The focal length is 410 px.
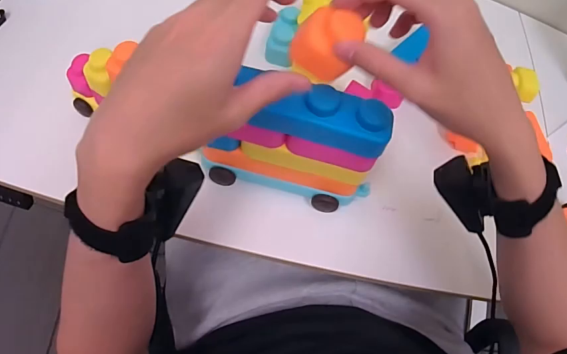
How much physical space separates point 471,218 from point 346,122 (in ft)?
0.461

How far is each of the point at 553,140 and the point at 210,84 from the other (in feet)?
2.038

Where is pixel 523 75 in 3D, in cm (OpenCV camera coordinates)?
(35.5, -14.8, 51.3)

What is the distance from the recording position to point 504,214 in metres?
0.281

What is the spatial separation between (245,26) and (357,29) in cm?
9.0

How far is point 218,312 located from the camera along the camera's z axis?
0.478 meters

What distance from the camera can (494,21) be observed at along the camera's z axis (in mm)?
710

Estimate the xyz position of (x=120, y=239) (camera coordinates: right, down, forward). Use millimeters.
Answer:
(-108, 42, 255)

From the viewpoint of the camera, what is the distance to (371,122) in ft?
1.132

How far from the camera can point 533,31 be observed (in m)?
0.694

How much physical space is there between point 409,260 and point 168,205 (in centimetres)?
31.8

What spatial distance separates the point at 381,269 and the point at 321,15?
1.067 ft

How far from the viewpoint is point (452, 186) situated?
0.317 metres

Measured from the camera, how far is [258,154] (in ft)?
1.390

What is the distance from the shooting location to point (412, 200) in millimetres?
498

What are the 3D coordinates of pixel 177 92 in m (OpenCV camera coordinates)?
(-0.056, -0.046, 0.211)

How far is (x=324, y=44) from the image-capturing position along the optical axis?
0.263m
